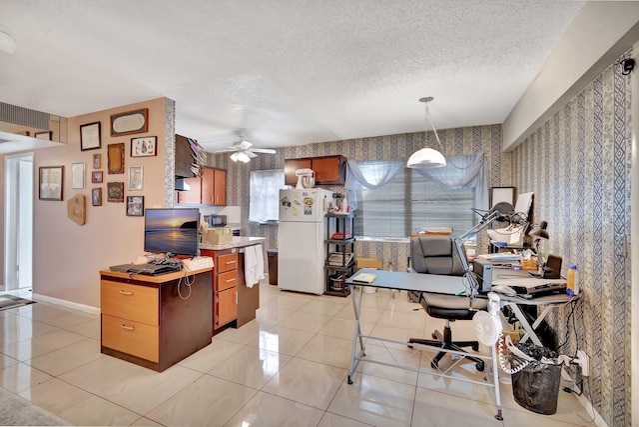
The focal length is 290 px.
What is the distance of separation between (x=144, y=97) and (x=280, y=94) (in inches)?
61.8

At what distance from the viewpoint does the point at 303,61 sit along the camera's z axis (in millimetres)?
2527

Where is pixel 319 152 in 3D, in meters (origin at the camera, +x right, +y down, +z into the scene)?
(-0.01, -1.19, 5.58)

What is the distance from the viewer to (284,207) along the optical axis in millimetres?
4836

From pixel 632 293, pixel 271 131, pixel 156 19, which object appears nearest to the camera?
pixel 632 293

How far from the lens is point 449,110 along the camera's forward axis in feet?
12.3

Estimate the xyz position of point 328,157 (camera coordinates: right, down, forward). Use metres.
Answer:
(0.17, -1.01, 5.15)

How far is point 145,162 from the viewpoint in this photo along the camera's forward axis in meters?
3.37

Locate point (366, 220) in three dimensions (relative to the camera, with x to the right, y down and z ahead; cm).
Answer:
(88, 13, 528)

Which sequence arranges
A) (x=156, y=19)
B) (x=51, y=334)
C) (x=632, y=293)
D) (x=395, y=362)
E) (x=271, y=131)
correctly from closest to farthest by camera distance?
1. (x=632, y=293)
2. (x=156, y=19)
3. (x=395, y=362)
4. (x=51, y=334)
5. (x=271, y=131)

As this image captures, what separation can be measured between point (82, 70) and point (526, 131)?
4.61 metres

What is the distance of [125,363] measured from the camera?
254 cm

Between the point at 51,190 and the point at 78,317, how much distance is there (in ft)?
6.30

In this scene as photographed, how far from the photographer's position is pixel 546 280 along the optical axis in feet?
7.20

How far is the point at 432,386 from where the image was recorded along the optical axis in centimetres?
226

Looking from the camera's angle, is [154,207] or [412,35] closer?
[412,35]

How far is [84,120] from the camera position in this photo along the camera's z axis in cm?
386

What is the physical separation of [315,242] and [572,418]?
3.35m

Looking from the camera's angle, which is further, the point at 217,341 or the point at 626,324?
the point at 217,341

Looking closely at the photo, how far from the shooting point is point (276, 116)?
4.01m

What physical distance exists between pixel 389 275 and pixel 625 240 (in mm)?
1547

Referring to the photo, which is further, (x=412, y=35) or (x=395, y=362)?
(x=395, y=362)

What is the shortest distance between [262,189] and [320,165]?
1551mm
